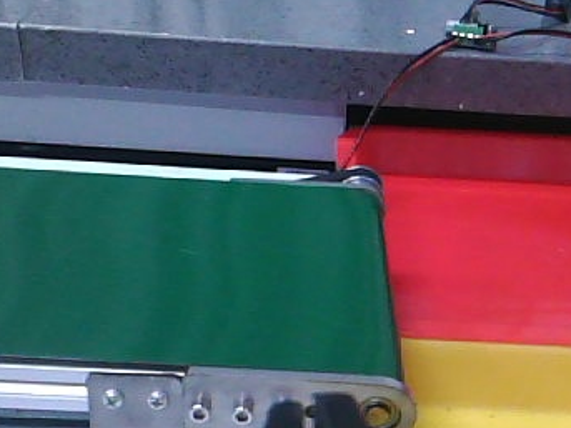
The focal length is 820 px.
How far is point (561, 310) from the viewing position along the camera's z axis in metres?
0.444

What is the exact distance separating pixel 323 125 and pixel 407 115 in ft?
0.194

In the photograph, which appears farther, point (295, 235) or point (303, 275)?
point (295, 235)

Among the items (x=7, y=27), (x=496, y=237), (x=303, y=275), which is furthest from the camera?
(x=7, y=27)

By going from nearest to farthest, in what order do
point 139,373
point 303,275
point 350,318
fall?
point 139,373 < point 350,318 < point 303,275

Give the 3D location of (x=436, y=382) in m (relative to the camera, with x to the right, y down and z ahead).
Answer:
(0.069, 0.077, 0.371)

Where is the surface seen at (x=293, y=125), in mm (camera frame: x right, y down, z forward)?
(6, -62, 582)

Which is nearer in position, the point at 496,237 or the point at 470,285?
the point at 470,285

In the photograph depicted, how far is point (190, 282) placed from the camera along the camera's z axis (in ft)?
1.097

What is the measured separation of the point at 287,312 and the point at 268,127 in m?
0.284

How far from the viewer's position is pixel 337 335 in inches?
12.04

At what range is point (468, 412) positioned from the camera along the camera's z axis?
0.369 meters

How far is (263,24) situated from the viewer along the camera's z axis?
583 mm

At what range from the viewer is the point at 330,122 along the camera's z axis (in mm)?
578

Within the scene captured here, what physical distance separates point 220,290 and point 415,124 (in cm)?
29.4

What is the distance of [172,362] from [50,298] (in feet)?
0.204

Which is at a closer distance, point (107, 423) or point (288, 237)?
point (107, 423)

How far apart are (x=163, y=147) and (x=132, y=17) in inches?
3.64

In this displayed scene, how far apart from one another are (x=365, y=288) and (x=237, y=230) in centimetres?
7.1

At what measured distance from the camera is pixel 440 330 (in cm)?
37.3

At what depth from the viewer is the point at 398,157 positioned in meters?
0.583

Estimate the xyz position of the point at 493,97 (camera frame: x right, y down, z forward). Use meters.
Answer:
(0.140, -0.078, 0.550)

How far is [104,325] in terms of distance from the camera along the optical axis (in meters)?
0.305
